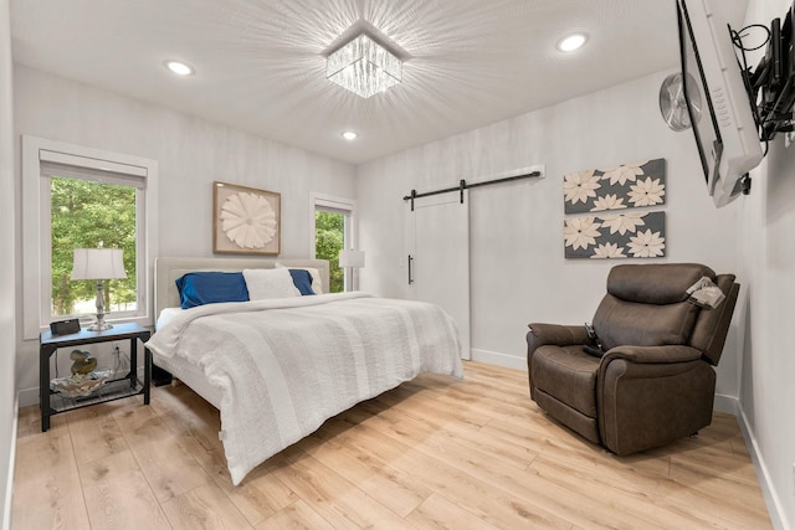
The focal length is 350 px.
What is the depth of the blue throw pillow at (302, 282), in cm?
384.8
